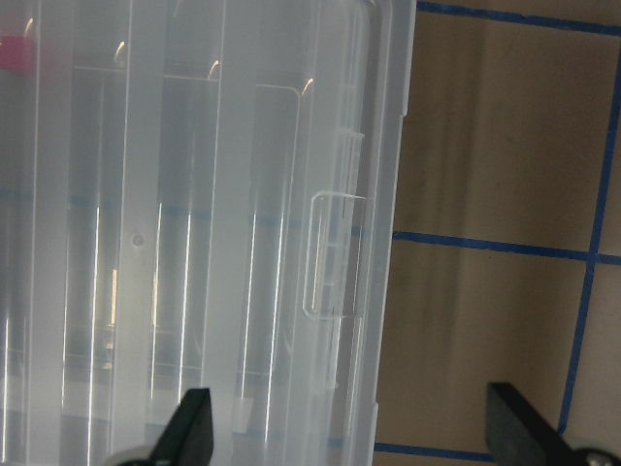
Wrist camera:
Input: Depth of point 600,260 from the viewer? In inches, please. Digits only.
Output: 19.3
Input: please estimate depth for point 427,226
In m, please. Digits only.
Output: 0.485
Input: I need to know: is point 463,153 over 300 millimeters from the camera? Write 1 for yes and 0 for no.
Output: 1
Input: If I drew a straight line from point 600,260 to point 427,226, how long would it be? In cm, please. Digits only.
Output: 19.4
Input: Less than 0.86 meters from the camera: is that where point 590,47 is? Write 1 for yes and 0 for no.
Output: 1
